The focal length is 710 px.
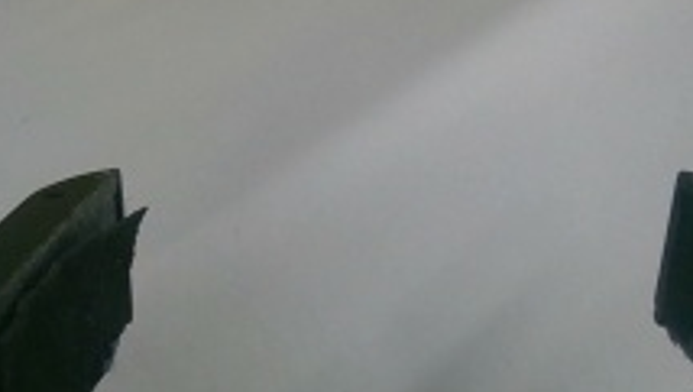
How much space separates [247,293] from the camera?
7.32 inches

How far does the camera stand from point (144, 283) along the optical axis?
0.186m

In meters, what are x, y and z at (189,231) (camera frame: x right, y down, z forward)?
(-0.044, 0.010, 0.195)

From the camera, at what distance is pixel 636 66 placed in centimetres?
23.6

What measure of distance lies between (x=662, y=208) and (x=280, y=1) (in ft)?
0.463

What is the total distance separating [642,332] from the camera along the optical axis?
185mm

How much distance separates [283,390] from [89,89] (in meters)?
0.115

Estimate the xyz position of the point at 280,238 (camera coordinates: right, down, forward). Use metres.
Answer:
(-0.018, 0.011, 0.195)

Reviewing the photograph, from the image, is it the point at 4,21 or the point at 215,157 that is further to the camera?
the point at 4,21

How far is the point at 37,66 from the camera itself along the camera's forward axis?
0.224m

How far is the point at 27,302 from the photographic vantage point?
0.223 ft

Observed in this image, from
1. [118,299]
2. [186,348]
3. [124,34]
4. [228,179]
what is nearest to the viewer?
[118,299]

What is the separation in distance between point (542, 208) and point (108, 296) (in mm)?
145

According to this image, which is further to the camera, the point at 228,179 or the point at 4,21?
the point at 4,21

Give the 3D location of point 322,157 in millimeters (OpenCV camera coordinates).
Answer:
(-7, -12, 210)

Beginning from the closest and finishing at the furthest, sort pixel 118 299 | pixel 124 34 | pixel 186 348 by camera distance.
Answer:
pixel 118 299 → pixel 186 348 → pixel 124 34

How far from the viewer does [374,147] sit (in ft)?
0.698

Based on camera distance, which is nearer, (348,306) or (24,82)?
(348,306)

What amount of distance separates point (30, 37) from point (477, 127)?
0.150 m

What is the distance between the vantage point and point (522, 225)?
20.0 centimetres

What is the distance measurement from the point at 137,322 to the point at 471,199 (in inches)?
3.85

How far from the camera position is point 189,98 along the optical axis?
22.0cm

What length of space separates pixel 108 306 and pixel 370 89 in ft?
0.496
